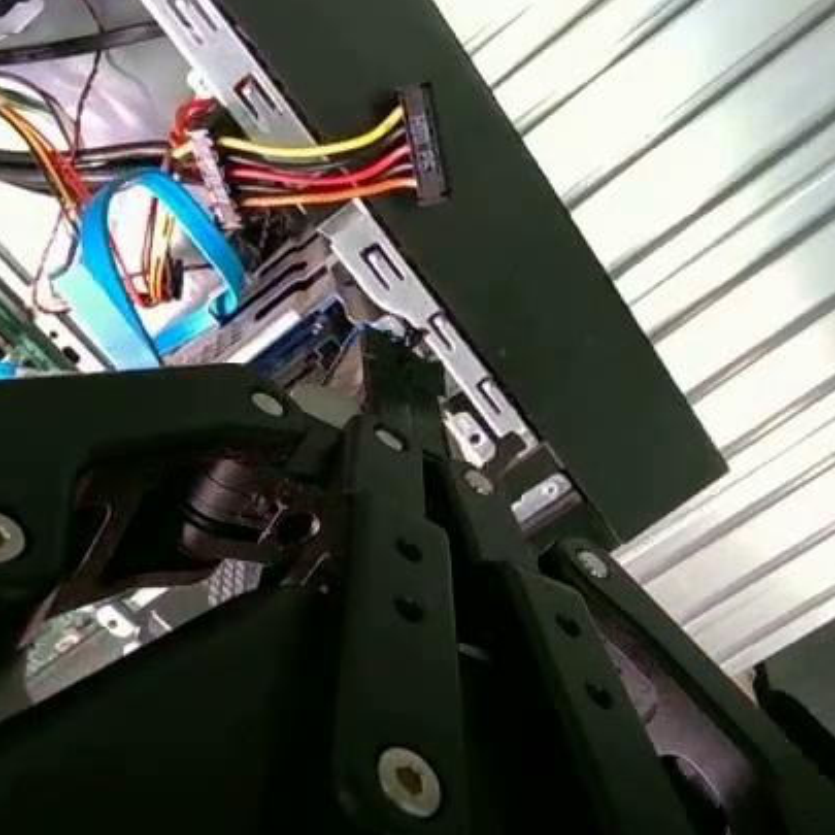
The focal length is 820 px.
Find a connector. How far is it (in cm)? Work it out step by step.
Pixel: (417, 104)
Opposite edges: (414, 85), (434, 203)
Apparent size = √((434 - 414)² + (203 - 85)²) = 120 px
Real size ≈ 2.3 cm
Distance = focal length · real size / apparent size = 820 · 2.3 / 120 = 15.7 cm
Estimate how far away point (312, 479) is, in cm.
11.6
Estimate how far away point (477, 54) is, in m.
0.336
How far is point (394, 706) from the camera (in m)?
0.071
